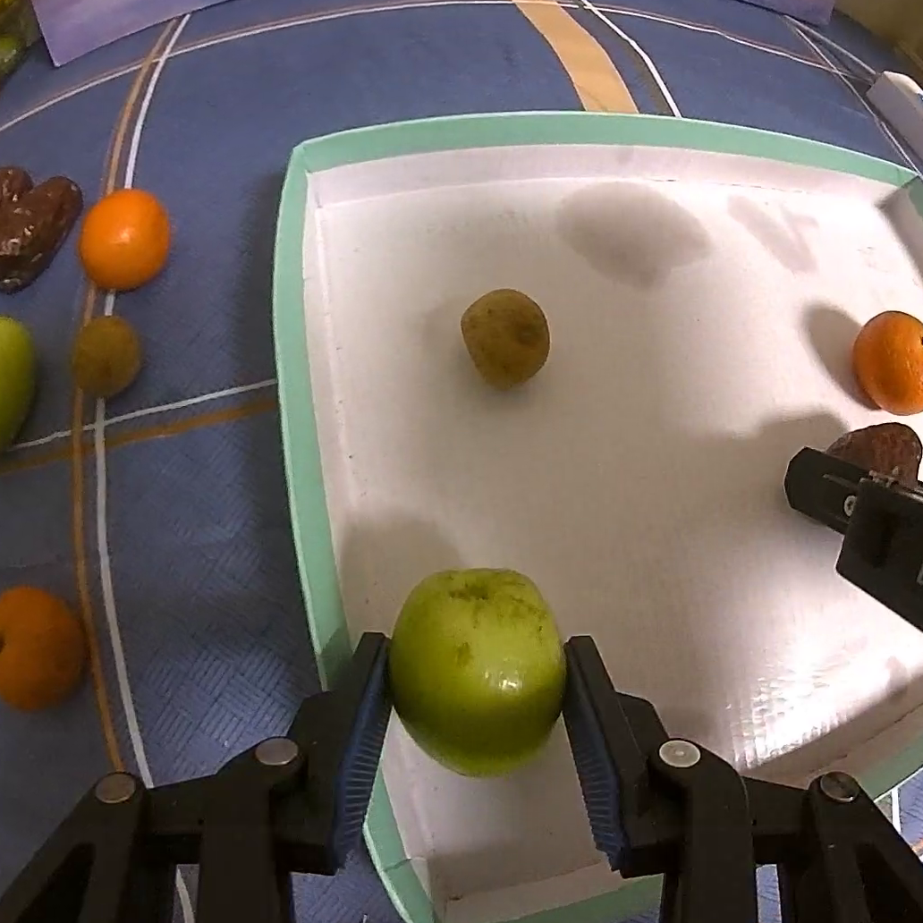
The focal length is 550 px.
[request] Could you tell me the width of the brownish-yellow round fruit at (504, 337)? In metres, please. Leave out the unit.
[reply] 0.02
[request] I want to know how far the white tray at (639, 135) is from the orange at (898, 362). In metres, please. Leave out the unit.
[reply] 0.12
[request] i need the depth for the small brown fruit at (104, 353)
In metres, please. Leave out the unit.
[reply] 0.13
